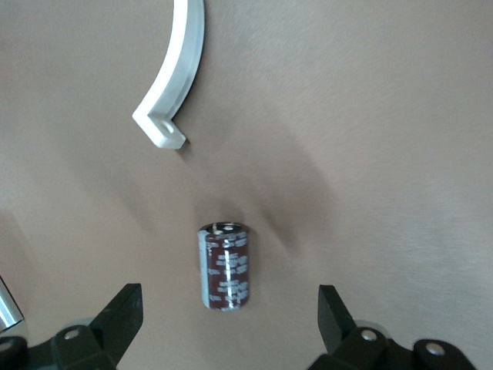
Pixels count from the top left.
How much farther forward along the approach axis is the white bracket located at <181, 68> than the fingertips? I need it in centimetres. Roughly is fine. 1cm.
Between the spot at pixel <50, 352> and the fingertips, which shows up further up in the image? The fingertips.
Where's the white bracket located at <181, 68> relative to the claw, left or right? Left.
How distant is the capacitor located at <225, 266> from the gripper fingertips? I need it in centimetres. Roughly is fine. 2cm.
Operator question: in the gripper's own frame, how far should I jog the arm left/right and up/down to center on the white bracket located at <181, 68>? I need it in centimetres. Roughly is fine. Left: 3cm / up: 13cm.
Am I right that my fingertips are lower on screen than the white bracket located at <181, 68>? Yes.
